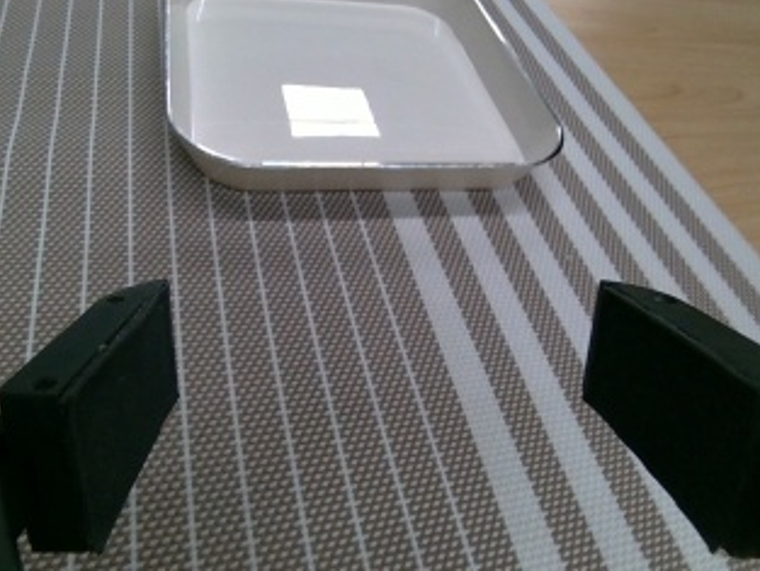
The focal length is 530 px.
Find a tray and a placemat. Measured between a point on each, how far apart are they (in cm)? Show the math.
Tray: pixel (343, 91), depth ≈ 22.9 cm
Placemat: pixel (382, 441), depth ≈ 14.1 cm
Gap in the image plane ≈ 12.6 cm
Depth gap = 22.9 − 14.1 = 8.8 cm
Straight-line distance = √(gap in the image plane² + depth gap²) = √(12.6² + 8.8²) = 15.4 cm
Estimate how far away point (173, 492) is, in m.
0.125
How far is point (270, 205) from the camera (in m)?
0.184
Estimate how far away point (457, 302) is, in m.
0.173
